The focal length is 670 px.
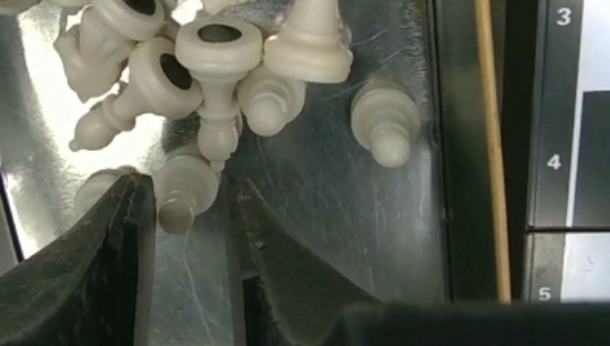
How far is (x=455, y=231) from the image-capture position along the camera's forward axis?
6.68 inches

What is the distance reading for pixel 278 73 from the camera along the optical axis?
143mm

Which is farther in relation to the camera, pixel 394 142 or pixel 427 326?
pixel 394 142

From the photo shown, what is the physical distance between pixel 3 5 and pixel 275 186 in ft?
0.259

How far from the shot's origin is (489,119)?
113 mm

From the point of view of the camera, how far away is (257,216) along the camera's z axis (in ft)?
0.382

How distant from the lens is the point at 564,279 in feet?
0.537

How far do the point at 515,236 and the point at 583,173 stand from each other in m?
0.020

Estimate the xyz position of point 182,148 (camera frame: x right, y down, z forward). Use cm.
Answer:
(-3.1, -0.6, 16.6)

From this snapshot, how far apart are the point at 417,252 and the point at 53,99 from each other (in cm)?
10.0

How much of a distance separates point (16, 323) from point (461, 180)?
0.115 m

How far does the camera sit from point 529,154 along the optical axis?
15.1cm

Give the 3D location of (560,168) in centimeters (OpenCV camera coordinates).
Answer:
(5.4, -0.2, 15.3)

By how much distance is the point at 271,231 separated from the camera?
0.356ft

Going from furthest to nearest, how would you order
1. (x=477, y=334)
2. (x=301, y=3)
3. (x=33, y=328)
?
(x=301, y=3), (x=33, y=328), (x=477, y=334)

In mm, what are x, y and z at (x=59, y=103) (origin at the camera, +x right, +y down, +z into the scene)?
(-62, -17, 162)

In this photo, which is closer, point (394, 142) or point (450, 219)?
point (394, 142)

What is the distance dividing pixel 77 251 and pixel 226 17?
71 mm

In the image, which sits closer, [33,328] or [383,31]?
[33,328]

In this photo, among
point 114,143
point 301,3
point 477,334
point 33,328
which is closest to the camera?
point 477,334

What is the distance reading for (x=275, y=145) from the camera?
166 millimetres

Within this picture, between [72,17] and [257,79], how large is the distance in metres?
0.047

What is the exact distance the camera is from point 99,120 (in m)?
0.157
